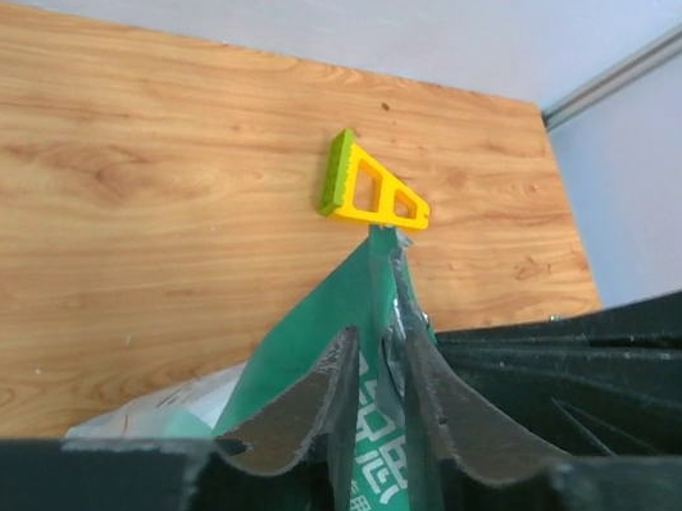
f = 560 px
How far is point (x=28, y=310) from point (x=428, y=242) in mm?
414
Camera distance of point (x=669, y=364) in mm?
121
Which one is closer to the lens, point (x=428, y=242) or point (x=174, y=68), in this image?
point (x=174, y=68)
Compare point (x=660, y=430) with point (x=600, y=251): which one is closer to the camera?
point (x=660, y=430)
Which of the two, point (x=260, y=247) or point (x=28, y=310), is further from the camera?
point (x=260, y=247)
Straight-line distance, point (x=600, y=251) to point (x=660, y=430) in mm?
836
